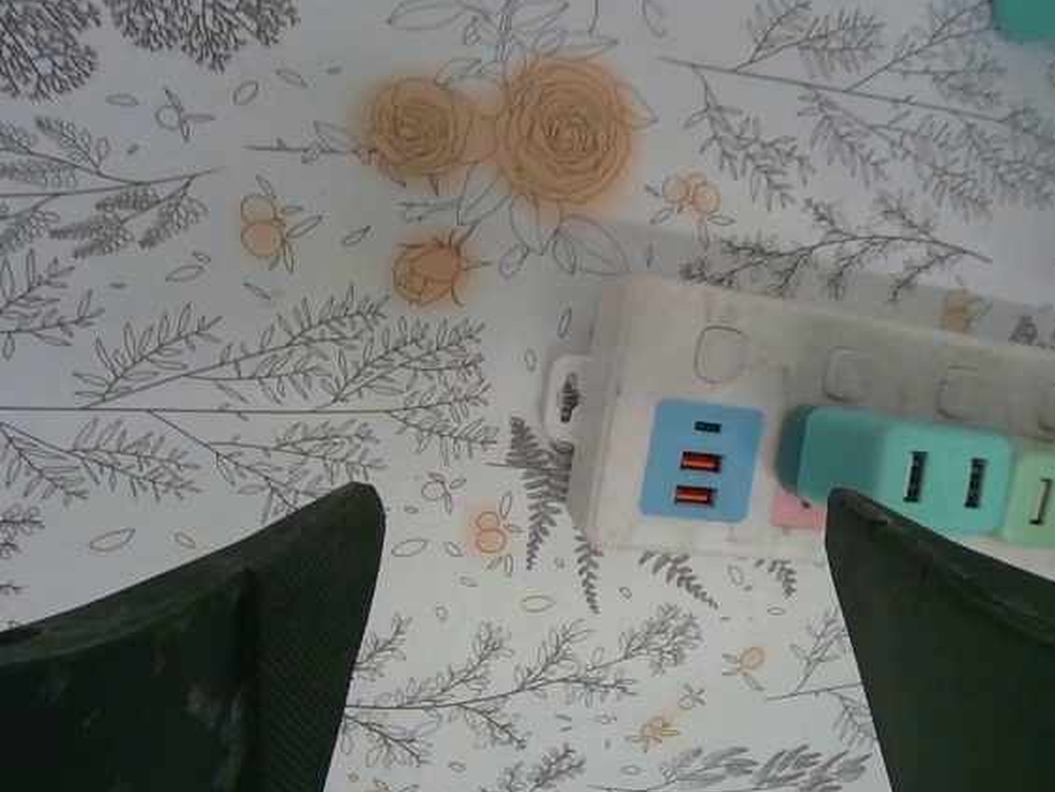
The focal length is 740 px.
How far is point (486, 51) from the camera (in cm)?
20.7
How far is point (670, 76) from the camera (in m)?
0.22
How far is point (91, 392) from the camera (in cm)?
19.5
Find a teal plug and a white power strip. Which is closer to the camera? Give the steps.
Teal plug: at (937, 473), depth ≈ 17.7 cm
White power strip: at (670, 339), depth ≈ 20.4 cm
Depths: 17.7 < 20.4
Closer to the camera: teal plug
